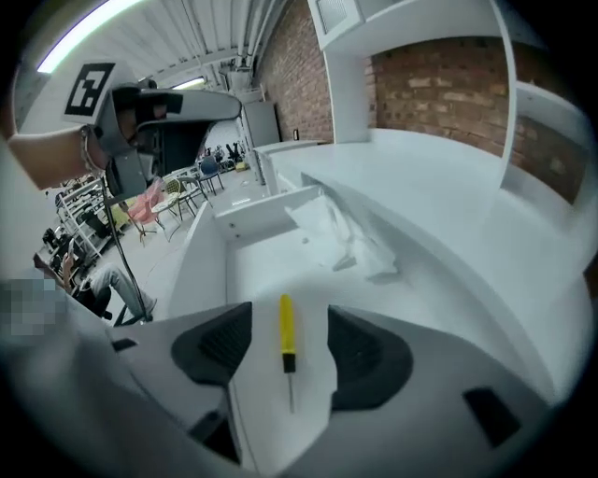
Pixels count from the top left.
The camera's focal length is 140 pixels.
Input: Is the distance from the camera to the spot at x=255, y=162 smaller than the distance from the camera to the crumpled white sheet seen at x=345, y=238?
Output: No
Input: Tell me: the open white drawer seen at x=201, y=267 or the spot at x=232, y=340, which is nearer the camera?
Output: The spot at x=232, y=340
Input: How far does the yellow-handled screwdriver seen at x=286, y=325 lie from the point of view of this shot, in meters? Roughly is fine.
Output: 0.17m
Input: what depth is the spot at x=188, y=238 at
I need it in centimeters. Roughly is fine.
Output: 18cm
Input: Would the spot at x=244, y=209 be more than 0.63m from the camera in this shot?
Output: No
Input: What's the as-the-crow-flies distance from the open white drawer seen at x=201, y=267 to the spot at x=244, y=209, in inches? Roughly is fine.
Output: 6in
